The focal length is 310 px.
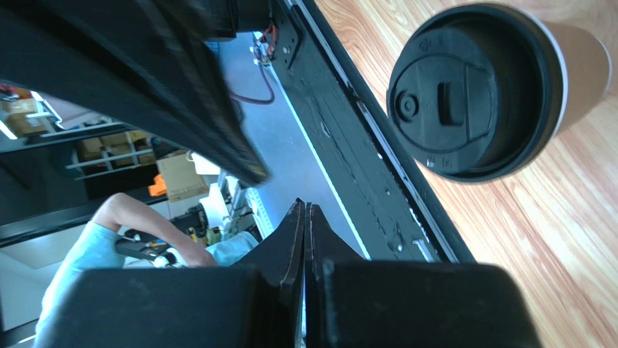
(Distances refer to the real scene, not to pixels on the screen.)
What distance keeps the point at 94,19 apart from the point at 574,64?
0.19 m

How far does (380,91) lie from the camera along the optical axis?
340mm

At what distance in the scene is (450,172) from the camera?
0.523ft

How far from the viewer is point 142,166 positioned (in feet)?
14.96

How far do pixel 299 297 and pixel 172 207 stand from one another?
3901 millimetres

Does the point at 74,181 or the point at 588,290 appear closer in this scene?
the point at 588,290

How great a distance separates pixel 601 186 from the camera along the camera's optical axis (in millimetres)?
196

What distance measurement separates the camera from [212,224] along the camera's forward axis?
106.8cm

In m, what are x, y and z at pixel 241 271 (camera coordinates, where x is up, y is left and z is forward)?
(-0.011, 0.007, 0.034)

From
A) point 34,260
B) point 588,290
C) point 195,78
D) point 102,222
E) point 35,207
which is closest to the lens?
point 195,78

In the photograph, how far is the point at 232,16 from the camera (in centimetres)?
45.2

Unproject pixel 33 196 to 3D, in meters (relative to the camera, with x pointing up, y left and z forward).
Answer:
(-0.295, 3.395, 3.853)

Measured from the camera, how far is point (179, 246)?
3.354 ft

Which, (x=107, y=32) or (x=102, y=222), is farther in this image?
(x=102, y=222)

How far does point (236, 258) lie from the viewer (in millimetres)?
1047

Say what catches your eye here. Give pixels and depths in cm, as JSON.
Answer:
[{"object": "cup", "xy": [482, 91], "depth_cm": 13.2}]

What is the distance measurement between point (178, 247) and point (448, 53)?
104.7 centimetres

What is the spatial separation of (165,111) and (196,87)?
0.02m
